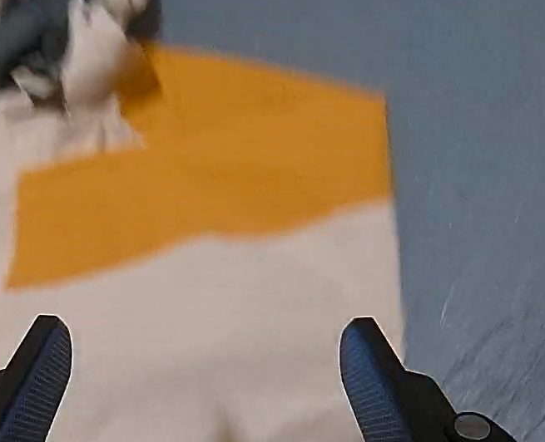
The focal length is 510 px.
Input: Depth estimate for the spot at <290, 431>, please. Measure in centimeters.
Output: 26 centimeters
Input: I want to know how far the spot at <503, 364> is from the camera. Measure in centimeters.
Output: 29 centimeters
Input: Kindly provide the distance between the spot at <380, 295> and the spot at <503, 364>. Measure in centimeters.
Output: 10 centimeters
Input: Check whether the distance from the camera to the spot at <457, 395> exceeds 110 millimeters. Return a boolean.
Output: true
